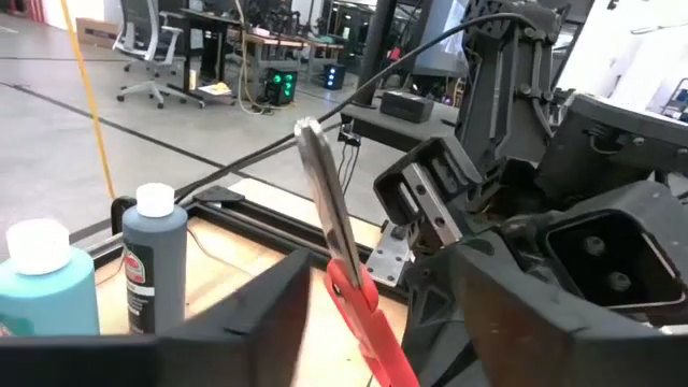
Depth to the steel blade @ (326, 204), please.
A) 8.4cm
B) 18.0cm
A
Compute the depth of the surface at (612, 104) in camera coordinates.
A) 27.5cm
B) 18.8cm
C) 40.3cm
B
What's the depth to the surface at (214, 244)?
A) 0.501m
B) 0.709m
A
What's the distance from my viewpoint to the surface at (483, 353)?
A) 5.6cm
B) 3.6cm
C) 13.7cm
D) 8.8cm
D
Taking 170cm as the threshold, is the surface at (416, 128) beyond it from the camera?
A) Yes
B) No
B
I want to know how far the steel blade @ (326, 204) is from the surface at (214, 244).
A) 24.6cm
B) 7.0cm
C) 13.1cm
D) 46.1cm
D
